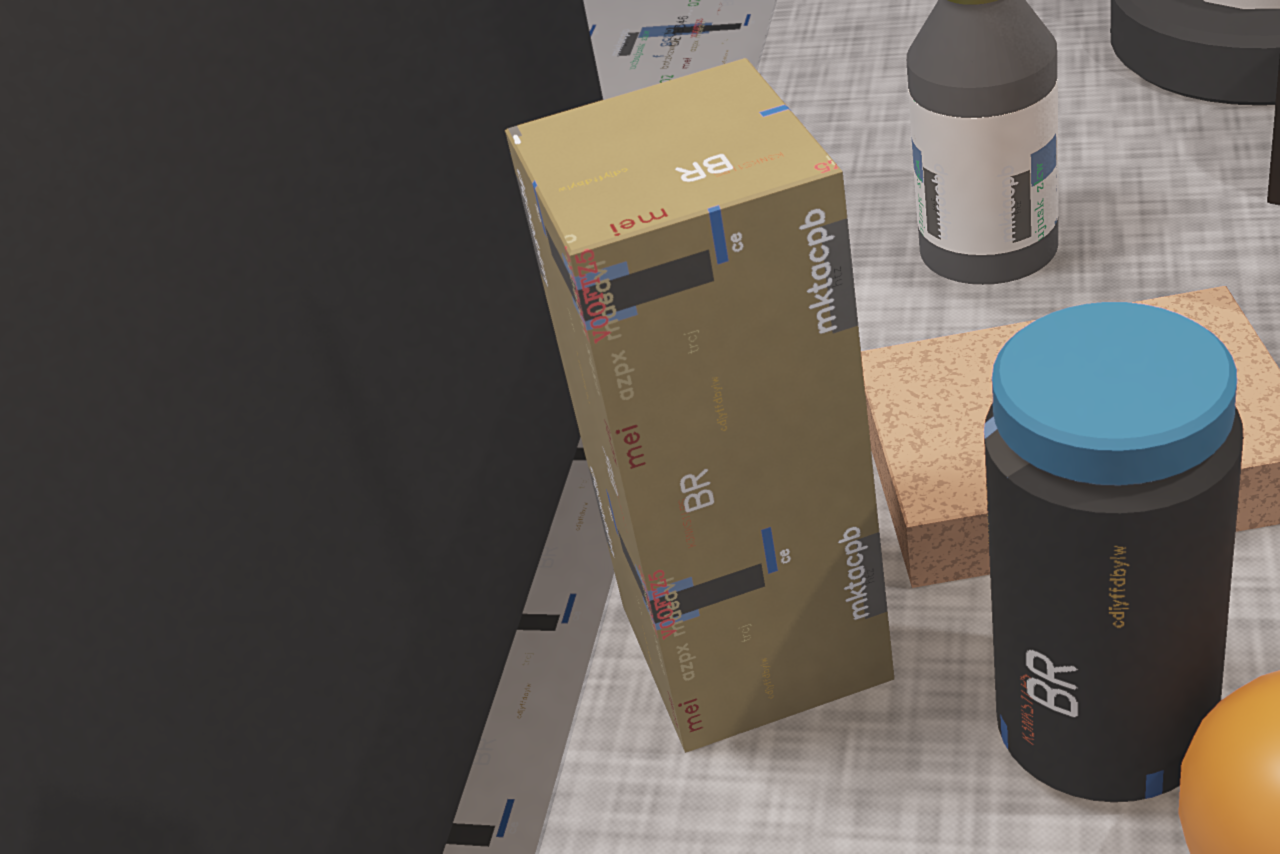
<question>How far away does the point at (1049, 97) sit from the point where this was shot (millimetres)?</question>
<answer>It's about 637 millimeters away.</answer>
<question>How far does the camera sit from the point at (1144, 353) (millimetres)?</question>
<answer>Its depth is about 411 millimeters.</answer>
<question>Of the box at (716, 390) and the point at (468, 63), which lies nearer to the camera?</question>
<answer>The box at (716, 390) is nearer the lens.</answer>
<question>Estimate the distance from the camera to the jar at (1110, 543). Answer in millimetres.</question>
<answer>Maybe 405 millimeters.</answer>
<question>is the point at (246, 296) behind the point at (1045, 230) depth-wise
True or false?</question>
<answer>true</answer>
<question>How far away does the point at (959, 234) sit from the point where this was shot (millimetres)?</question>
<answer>That's 668 millimeters.</answer>
